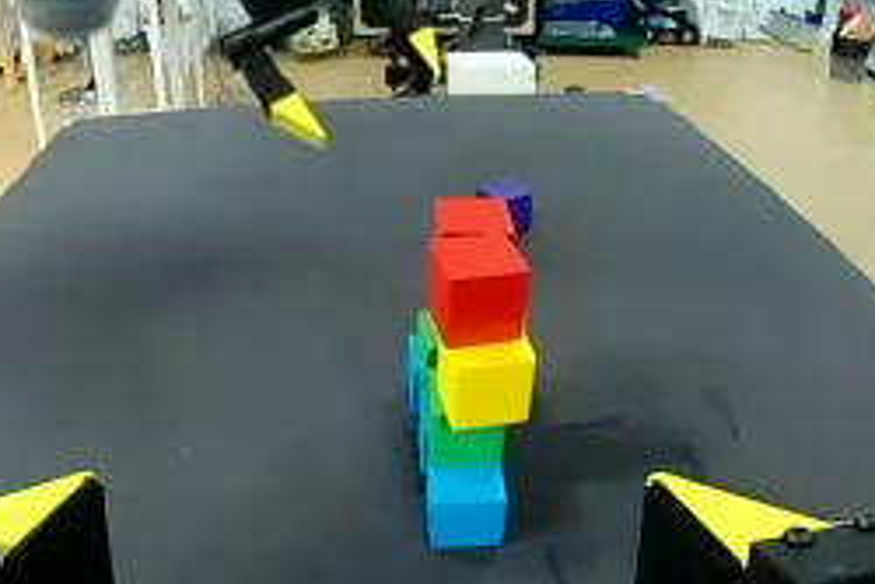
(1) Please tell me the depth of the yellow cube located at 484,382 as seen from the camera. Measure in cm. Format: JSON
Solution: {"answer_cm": 26.3}
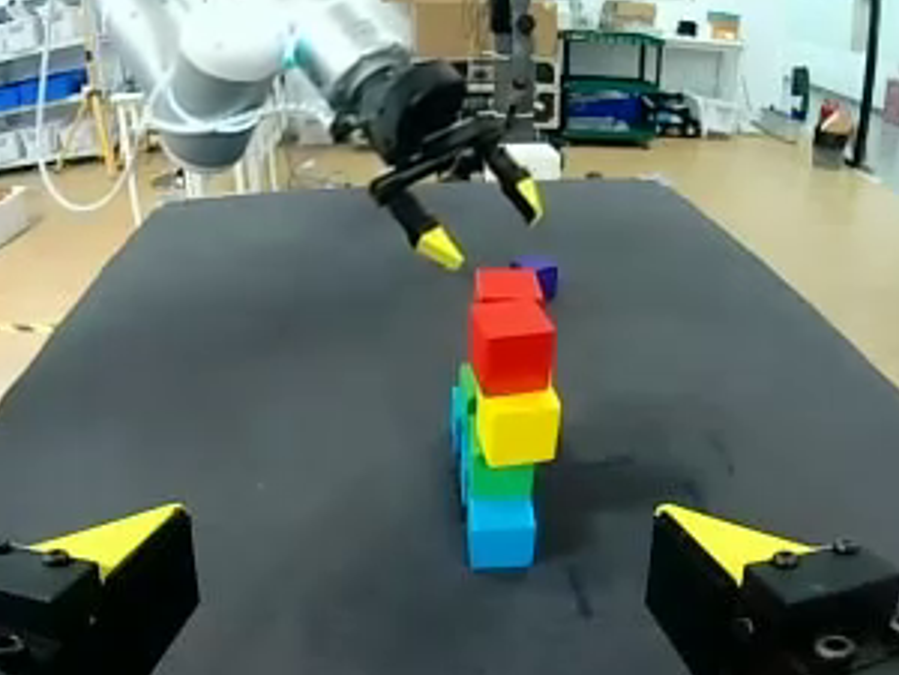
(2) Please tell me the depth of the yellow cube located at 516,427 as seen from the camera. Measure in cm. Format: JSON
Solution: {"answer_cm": 26.2}
